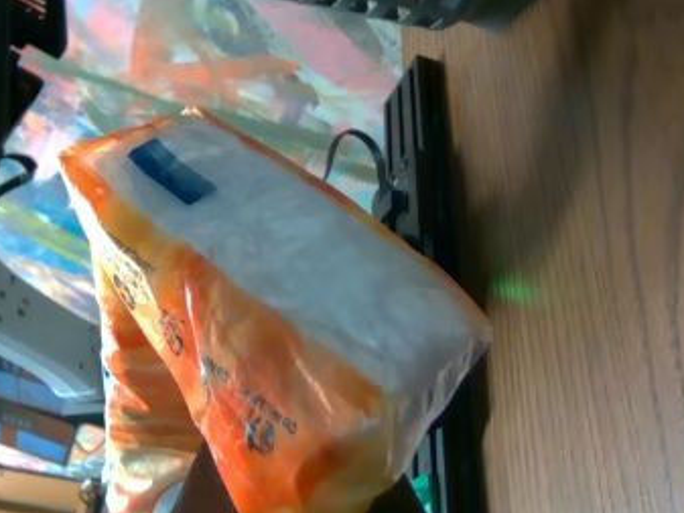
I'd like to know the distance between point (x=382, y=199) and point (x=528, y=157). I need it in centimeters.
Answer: approx. 15.2 cm
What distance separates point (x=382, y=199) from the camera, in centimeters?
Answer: approx. 51.2 cm
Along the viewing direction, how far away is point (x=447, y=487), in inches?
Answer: approx. 13.7 in
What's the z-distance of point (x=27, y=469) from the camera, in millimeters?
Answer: approx. 3019 mm
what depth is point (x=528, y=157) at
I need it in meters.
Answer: approx. 0.380 m
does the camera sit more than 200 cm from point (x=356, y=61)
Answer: no
